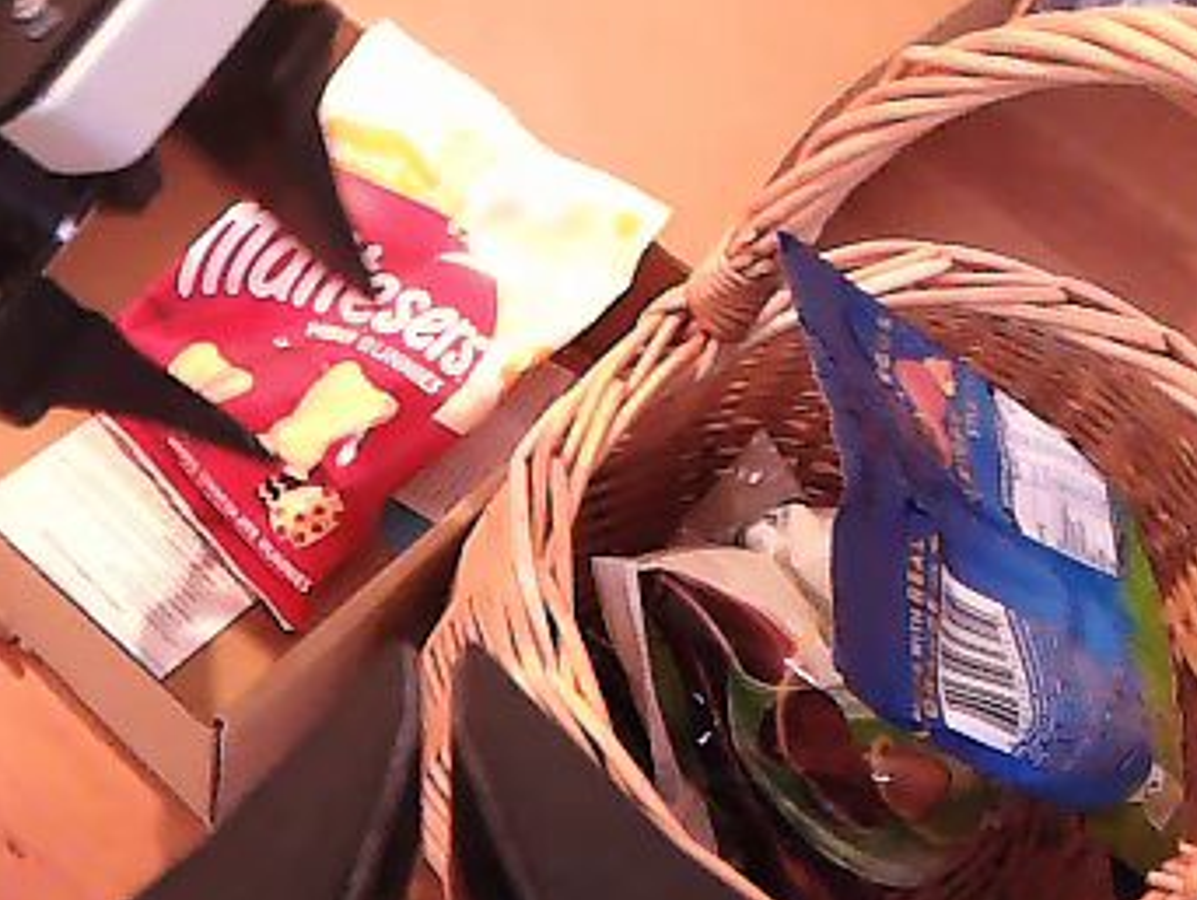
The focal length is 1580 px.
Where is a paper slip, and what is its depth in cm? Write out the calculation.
Location: (117, 544)
Opposite edges: (34, 457), (204, 644)
Size in pixels = sqrt((204 - 34)^2 + (644 - 457)^2) = 253 px
True size ≈ 7.8 cm
Distance = focal length * true size / size in pixels = 1580 * 7.8 / 253 = 48.7 cm
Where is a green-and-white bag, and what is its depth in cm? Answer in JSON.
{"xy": [789, 719], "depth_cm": 37.6}
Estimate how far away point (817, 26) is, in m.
0.546
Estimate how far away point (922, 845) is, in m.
0.374
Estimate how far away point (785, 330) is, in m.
0.402
